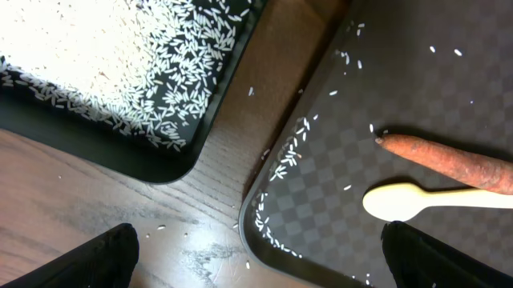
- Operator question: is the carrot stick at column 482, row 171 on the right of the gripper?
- yep
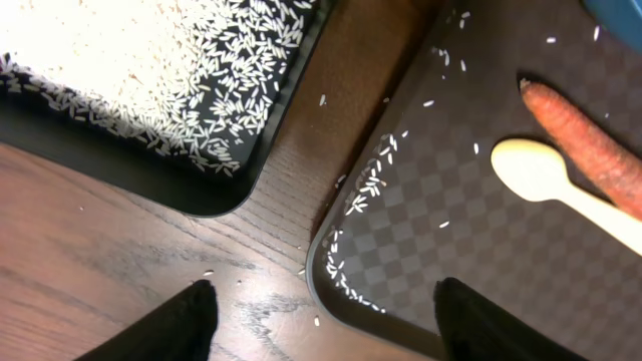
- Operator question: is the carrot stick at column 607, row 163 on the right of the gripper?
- yep
